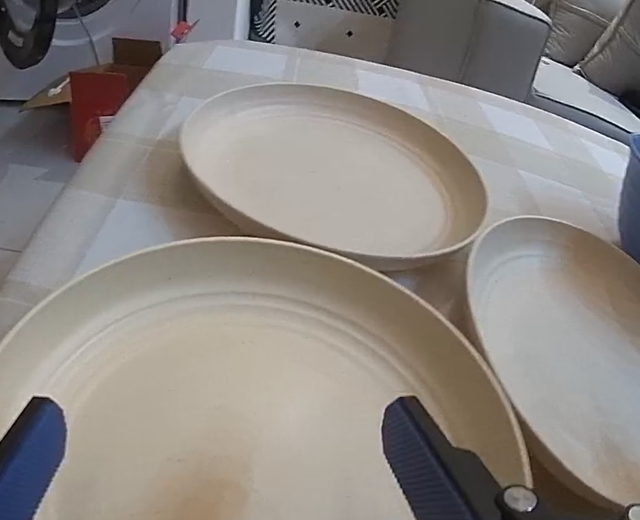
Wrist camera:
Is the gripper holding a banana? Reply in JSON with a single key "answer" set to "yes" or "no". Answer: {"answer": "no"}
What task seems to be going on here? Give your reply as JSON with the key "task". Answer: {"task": "possibly picking up or arranging plates on a table"}
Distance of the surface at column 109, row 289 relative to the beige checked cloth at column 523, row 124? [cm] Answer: 48.1 cm
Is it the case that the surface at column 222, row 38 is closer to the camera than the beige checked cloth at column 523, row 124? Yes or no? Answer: no
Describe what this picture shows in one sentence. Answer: A gripper with two blue-tipped fingers is over a table with a checked cloth and three round beige plates, with a grey sofa and a red cardboard box in the background.
